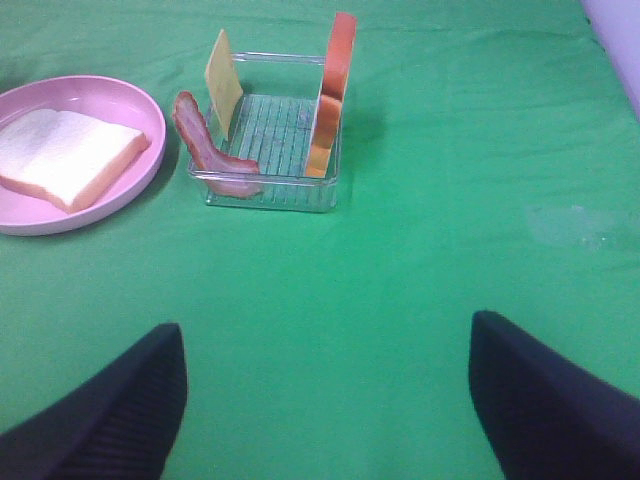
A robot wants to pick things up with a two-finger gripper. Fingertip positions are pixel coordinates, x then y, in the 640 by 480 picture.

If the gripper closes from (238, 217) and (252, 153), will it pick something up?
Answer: Yes

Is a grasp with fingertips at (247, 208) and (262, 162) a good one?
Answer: Yes

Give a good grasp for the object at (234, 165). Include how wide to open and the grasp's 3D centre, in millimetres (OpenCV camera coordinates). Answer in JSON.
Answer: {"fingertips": [[258, 209], [265, 162]], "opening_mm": 62, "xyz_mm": [-55, -36, 472]}

